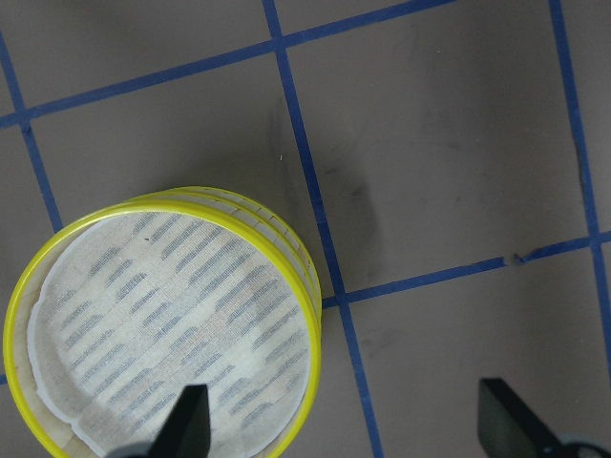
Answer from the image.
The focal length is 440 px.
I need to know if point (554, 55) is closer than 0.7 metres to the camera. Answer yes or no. yes
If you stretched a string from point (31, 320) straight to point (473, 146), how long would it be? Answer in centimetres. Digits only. 38.4
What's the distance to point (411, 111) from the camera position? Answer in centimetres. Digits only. 39.0
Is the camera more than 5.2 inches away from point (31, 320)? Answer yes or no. yes
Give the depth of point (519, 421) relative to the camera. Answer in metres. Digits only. 0.117
